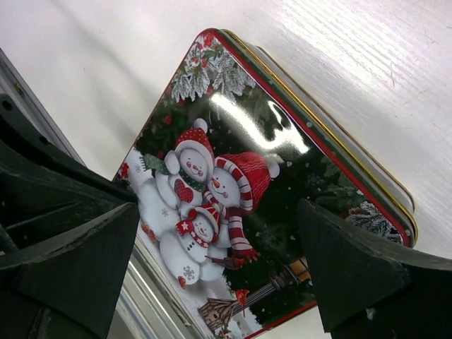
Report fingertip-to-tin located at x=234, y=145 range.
1.7 inches

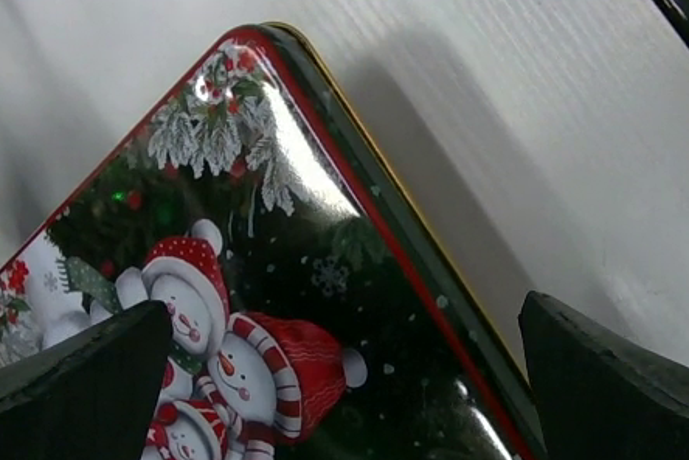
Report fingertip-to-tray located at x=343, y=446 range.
1.8 inches

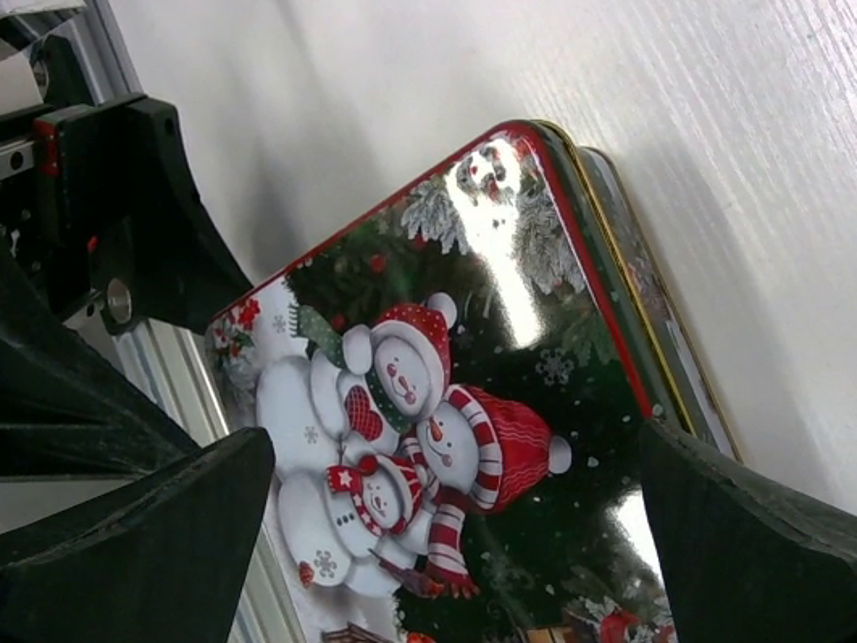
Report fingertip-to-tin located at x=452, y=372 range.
1.8 inches

